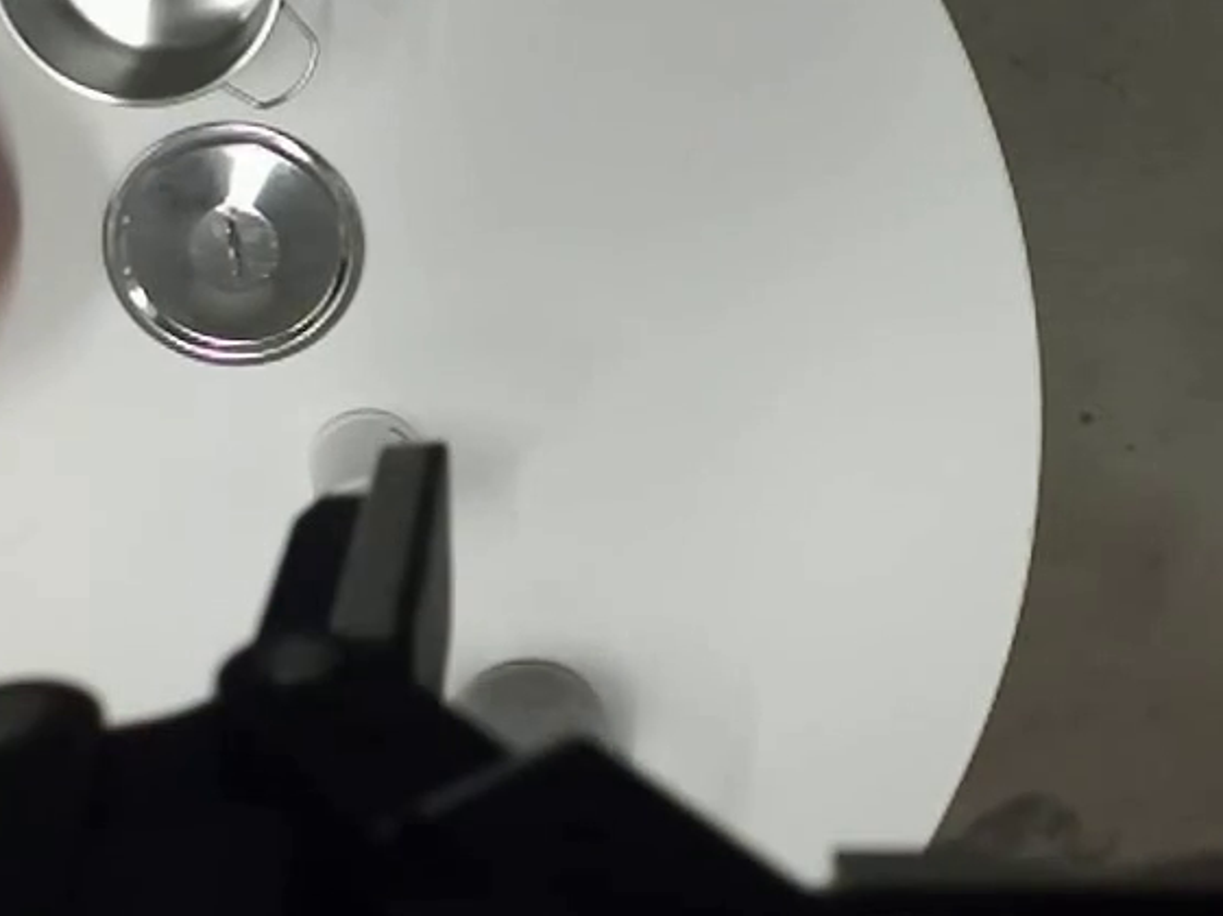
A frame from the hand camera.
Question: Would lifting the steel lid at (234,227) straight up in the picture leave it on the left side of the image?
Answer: yes

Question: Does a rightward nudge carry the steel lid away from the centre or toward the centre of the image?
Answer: toward the centre

